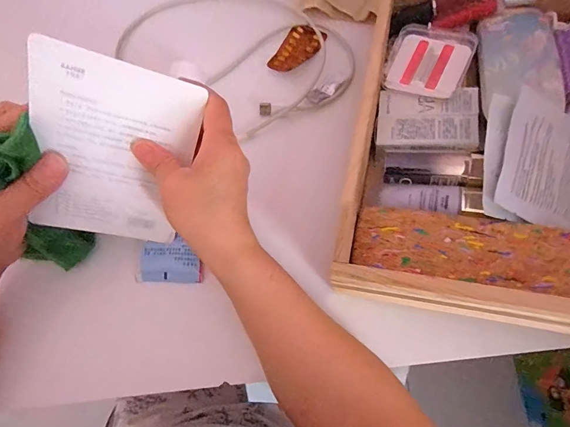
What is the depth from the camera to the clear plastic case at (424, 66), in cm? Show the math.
Opposite edges: (389, 52), (467, 68)
Real size across the line of sight ~ 7.8 cm
Size in pixels = sqrt((467 - 389)**2 + (68 - 52)**2) = 80 px
Focal length ~ 360 px
Depth = focal length * real size / size in pixels = 360 * 7.8 / 80 = 35.1 cm
